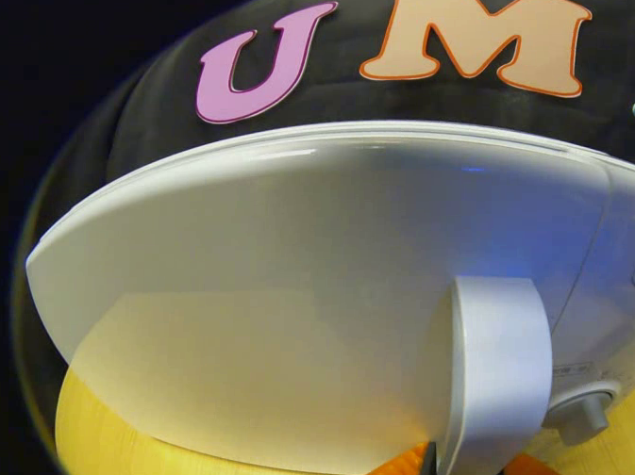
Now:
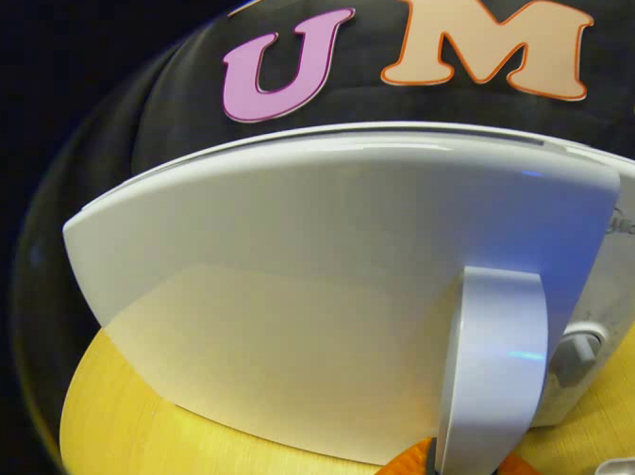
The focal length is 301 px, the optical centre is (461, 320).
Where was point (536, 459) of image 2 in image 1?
out of view
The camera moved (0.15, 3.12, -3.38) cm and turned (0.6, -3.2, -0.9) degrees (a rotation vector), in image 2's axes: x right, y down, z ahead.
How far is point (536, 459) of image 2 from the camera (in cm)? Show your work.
In image 1: out of view, so can't triangulate
Estimated depth ≈ 24.0 cm
